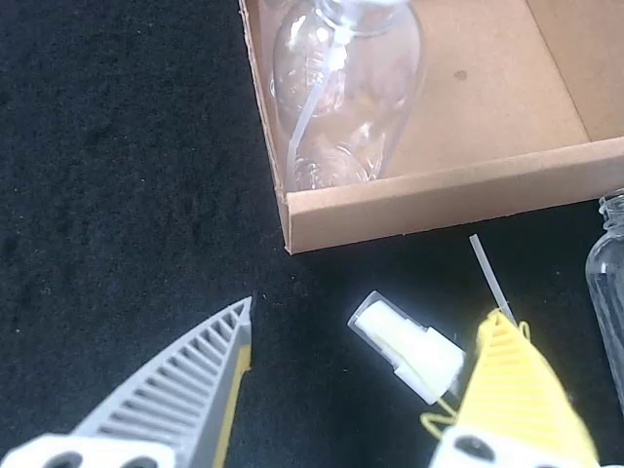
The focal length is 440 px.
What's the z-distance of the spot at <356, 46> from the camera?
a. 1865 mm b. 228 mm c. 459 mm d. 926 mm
b. 228 mm
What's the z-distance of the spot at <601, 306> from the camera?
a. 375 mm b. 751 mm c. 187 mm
c. 187 mm
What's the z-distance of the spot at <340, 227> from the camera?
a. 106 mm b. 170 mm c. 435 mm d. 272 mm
b. 170 mm
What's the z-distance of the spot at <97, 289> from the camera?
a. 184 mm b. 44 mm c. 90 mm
a. 184 mm
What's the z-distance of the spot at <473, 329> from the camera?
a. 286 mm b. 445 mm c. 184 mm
c. 184 mm
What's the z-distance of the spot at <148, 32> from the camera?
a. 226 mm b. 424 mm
a. 226 mm
